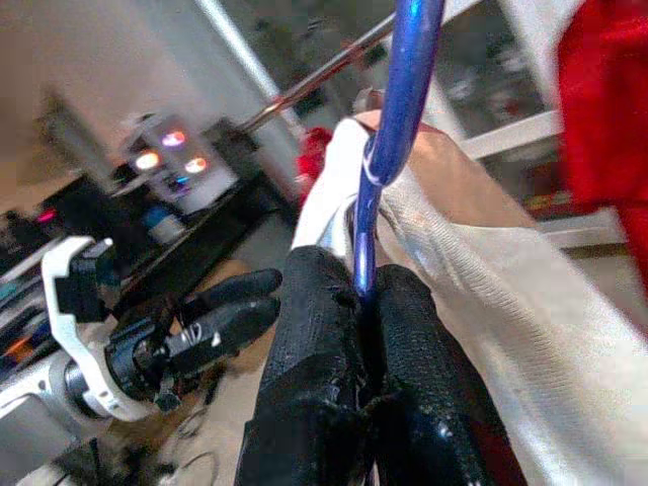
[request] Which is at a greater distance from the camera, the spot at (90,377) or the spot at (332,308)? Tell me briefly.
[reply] Looks like the spot at (90,377).
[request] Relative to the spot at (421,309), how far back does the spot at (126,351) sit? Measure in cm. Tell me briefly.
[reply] Estimated 16 cm.
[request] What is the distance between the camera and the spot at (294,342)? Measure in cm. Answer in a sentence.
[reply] The camera is 6 cm from the spot at (294,342).
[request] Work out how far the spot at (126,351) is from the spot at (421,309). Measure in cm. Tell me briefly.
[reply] Somewhere around 22 cm.
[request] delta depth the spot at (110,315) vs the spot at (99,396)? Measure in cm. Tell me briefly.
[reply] Around 4 cm, I think.
